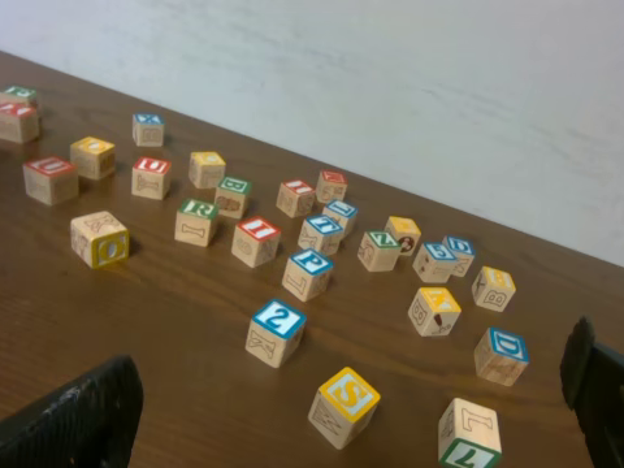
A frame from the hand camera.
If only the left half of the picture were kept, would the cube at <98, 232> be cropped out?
no

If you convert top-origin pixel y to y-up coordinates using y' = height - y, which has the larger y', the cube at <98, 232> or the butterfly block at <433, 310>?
the cube

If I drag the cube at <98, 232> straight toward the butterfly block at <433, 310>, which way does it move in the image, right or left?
right

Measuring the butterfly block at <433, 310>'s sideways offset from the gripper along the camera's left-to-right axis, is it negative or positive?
positive

